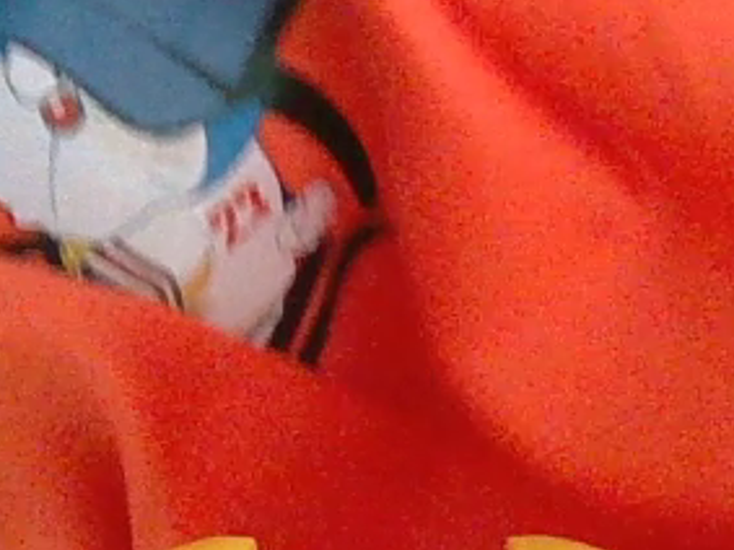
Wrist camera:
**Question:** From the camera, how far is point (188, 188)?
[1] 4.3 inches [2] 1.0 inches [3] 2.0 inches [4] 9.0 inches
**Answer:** 1

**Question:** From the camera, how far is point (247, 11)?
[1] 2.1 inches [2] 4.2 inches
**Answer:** 2

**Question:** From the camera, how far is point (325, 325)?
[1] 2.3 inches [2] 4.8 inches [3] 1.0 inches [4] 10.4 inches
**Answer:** 2

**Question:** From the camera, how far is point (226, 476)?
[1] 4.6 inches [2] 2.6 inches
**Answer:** 1

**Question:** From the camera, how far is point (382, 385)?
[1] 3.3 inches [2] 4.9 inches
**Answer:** 2

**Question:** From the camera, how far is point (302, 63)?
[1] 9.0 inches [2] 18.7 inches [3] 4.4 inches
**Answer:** 3

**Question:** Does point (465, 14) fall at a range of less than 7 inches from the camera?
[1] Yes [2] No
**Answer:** 1

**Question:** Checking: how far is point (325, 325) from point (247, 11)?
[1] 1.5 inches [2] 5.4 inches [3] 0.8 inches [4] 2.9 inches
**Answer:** 1

